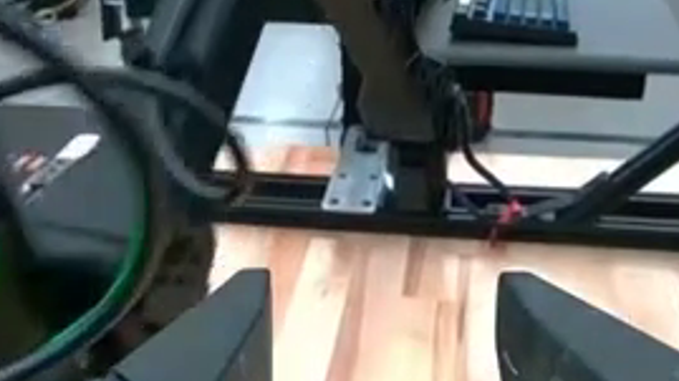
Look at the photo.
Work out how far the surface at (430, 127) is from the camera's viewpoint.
675 mm

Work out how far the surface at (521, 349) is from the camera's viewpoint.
96 mm

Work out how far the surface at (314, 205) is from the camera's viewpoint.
755 mm

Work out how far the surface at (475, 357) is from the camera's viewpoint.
593 mm

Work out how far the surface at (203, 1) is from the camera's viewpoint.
371 mm

